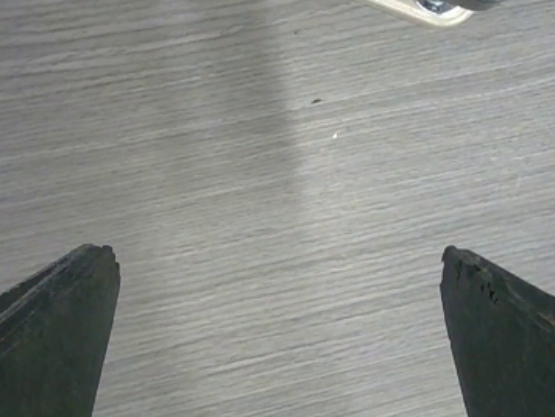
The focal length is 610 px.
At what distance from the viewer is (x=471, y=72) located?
267mm

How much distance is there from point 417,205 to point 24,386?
0.696ft

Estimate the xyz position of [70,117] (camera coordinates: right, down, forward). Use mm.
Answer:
(-85, -37, 253)

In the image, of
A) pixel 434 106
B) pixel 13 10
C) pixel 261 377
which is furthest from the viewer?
pixel 261 377

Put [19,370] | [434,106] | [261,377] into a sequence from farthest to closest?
[261,377] > [434,106] > [19,370]

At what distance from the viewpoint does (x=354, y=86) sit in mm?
263

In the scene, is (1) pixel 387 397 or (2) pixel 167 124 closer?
(2) pixel 167 124

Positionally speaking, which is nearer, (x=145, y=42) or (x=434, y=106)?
(x=145, y=42)

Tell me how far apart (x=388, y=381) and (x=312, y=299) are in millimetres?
60

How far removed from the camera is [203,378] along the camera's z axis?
0.952ft

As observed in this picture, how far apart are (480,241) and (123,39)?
18.4cm

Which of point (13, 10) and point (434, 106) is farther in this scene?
point (434, 106)

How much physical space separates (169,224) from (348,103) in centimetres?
9.4

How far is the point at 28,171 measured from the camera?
256 mm

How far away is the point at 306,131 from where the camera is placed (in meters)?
0.266

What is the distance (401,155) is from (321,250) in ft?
0.184

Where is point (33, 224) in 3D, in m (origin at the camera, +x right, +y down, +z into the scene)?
(-0.104, 0.006, 0.262)

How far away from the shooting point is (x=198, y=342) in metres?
0.285

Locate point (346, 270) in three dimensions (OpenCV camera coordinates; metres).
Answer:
(0.032, 0.029, 0.284)

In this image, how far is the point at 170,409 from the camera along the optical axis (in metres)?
0.292

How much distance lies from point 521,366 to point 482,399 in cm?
2.2

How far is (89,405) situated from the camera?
13.0 centimetres

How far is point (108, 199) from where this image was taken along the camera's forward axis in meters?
0.263
